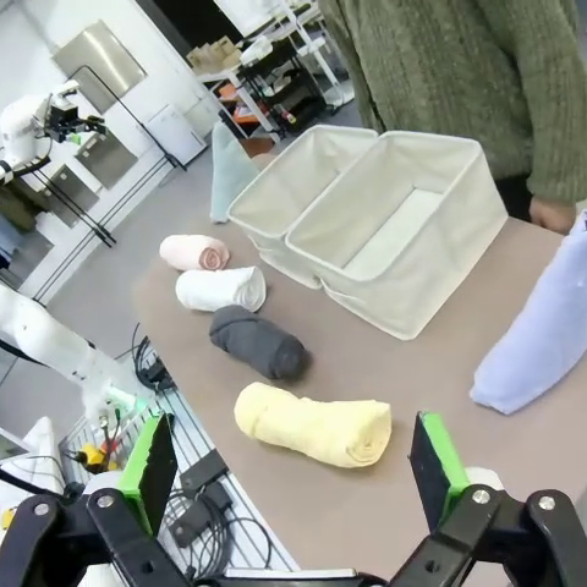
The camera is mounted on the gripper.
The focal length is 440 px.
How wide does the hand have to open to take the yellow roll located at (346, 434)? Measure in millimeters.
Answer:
approximately 71 millimeters
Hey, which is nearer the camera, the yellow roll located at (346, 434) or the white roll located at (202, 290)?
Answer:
the yellow roll
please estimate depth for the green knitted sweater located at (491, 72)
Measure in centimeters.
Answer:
approximately 56 centimeters
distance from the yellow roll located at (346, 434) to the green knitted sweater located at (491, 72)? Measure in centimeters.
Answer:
approximately 56 centimeters
